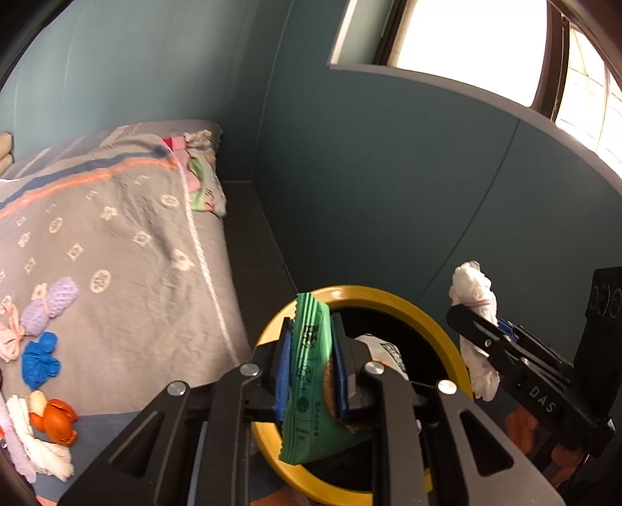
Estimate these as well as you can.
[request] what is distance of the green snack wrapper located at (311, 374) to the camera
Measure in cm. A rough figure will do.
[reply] 9
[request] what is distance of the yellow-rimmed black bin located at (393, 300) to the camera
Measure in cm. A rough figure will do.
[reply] 32
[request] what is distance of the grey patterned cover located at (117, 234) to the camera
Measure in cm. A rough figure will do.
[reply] 34
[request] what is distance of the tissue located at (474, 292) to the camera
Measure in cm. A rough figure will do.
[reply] 14
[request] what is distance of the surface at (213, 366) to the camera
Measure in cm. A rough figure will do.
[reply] 25
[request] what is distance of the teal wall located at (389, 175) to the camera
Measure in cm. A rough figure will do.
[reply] 47
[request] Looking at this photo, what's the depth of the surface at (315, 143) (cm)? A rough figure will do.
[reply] 75
